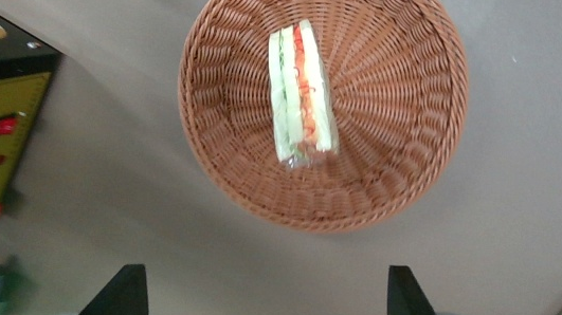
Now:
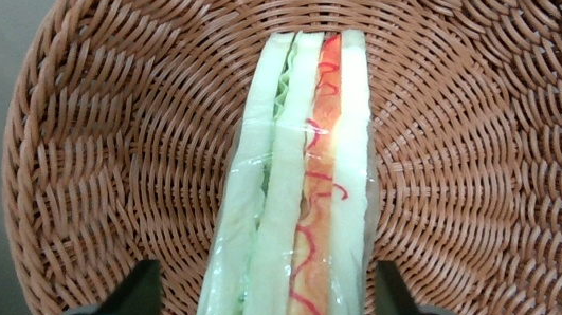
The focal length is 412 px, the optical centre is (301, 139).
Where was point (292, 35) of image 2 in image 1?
[279, 32]
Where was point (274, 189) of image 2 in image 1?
[288, 96]
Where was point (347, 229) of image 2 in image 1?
[318, 101]
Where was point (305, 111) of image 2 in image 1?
[292, 64]
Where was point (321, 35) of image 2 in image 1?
[292, 27]
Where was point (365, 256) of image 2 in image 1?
[327, 110]
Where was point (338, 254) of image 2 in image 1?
[316, 110]
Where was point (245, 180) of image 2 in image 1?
[277, 98]
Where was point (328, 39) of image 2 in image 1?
[295, 28]
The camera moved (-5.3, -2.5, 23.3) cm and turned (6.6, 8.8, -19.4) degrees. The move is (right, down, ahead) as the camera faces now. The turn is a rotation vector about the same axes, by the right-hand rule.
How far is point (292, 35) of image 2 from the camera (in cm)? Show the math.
Same point in image 1: (279, 32)
Lens distortion: small
Corrected for the turn = (279, 32) rotated by (-6.6, -8.8, 19.4) degrees = (246, 68)
Disparity in x = 246 - 292 = -46 px
Pixels from centre = 246 - 301 = -55 px
Depth = (focal length * move right - pixels from centre * move ahead) / disparity = (412 * (-5.3) - (-55) * 23.3) / (-46) = (-2183.6 - (-1281.5)) / (-46) = -902.1 / (-46) = 19.6 cm
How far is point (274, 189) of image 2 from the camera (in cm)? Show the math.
Same point in image 1: (288, 96)
Lens distortion: small
Corrected for the turn = (288, 96) rotated by (-6.6, -8.8, 19.4) degrees = (233, 130)
Disparity in y = 130 - 189 = -59 px
Pixels from centre = 130 - 139 = -9 px
Depth = (focal length * move down - pixels from centre * move ahead) / disparity = (412 * (-2.5) - (-9) * 23.3) / (-59) = (-1030 - (-209.7)) / (-59) = -820.3 / (-59) = 13.9 cm
